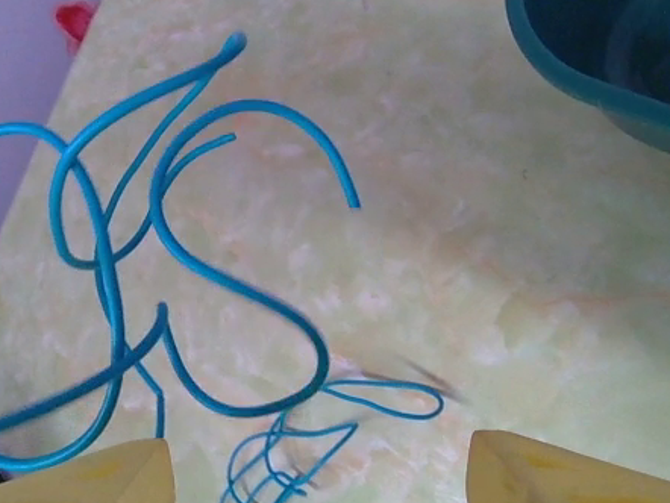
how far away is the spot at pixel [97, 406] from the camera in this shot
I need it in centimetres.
35.7 centimetres

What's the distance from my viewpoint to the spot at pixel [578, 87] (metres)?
0.154 metres

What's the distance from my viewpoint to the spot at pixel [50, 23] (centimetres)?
54.5 centimetres

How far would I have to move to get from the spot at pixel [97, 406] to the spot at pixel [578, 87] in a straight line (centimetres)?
32.1 centimetres

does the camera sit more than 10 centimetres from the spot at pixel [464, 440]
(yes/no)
yes

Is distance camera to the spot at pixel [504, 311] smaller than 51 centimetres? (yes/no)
yes

